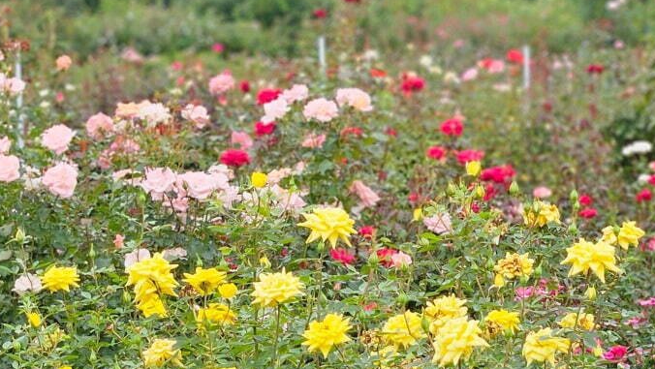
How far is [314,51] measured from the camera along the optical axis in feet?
34.5

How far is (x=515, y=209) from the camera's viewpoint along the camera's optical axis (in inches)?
154

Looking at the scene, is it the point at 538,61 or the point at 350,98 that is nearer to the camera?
the point at 350,98

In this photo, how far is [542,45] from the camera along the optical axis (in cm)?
976

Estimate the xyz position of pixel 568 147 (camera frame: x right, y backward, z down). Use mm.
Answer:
(1007, -5560, -156)

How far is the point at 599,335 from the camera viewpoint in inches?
104

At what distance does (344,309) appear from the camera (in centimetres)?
251

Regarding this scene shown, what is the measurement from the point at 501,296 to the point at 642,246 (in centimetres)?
136

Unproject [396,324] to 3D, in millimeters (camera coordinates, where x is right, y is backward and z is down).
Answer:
(125, -2396, 255)

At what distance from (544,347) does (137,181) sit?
1378mm

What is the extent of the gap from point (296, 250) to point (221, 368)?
865mm

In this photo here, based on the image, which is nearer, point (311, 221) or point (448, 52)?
point (311, 221)

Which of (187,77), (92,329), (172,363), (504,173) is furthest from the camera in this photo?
(187,77)

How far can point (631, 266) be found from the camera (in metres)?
3.70

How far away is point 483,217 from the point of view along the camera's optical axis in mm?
2664

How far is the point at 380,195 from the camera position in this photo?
402cm

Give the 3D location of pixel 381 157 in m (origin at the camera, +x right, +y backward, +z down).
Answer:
(0.18, -4.45, -0.09)

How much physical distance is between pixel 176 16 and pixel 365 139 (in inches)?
382

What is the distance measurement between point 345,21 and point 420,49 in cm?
703

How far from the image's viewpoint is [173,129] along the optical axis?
3.66 metres

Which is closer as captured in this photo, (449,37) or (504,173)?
(504,173)

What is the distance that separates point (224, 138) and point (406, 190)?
0.64m

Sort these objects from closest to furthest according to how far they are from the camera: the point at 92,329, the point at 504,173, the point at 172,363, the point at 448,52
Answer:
the point at 172,363
the point at 92,329
the point at 504,173
the point at 448,52
